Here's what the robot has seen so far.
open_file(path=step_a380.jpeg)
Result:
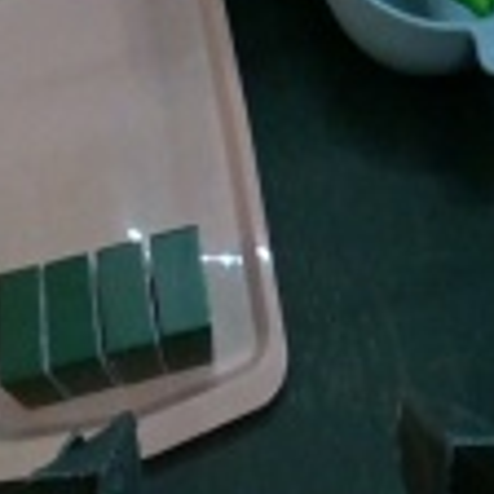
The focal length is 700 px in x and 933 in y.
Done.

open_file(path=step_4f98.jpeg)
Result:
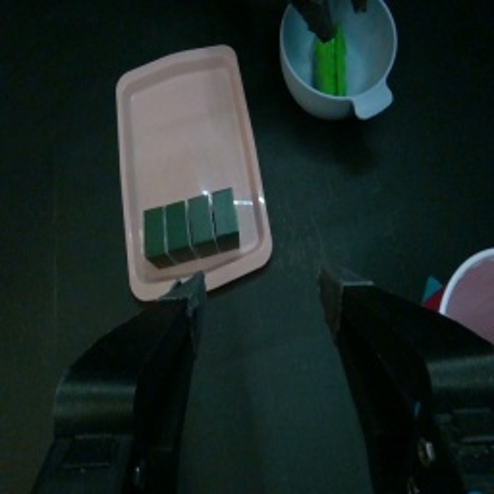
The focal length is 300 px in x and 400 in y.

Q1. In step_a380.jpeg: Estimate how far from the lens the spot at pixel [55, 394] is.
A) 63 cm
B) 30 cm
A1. B) 30 cm

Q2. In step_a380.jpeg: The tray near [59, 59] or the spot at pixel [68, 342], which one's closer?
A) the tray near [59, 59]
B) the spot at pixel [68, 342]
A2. B) the spot at pixel [68, 342]

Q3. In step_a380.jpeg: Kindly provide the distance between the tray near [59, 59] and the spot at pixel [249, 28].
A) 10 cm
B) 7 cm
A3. A) 10 cm

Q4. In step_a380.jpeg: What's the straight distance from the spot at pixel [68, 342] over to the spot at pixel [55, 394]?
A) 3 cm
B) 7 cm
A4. A) 3 cm

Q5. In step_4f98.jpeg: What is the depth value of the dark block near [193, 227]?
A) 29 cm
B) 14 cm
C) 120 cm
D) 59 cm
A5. A) 29 cm

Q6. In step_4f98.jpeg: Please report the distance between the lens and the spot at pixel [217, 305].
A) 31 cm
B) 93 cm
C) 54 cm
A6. A) 31 cm

